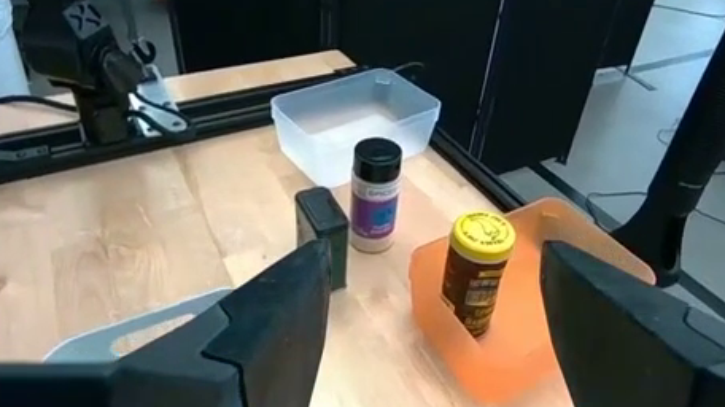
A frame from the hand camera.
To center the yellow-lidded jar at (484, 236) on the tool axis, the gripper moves 6.4 cm right and 13.0 cm down.
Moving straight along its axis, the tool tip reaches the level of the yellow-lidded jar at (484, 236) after 25.4 cm.
